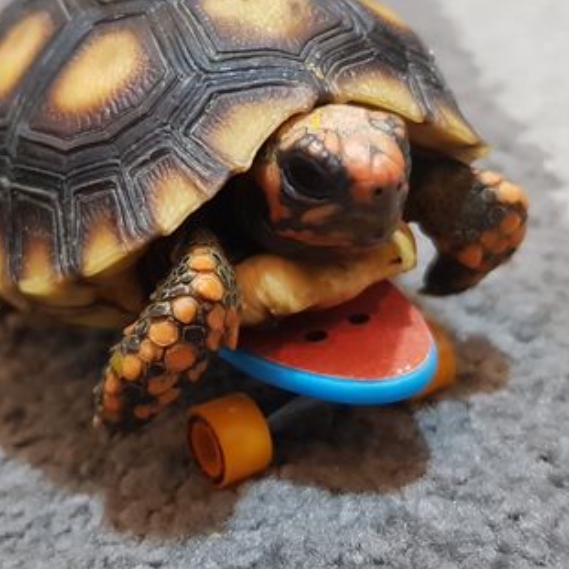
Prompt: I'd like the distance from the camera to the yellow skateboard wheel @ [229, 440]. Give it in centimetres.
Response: Around 19.3 centimetres.

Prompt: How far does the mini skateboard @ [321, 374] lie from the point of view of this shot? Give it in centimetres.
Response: Around 19.1 centimetres.

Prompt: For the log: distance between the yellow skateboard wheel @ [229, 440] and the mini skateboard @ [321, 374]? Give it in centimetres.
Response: Best guess: 1.3 centimetres.

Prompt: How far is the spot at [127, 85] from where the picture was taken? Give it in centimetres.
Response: Approximately 20.1 centimetres.

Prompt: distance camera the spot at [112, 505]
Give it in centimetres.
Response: 19.8 centimetres.

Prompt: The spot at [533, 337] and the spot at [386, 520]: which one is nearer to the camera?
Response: The spot at [386, 520] is closer to the camera.

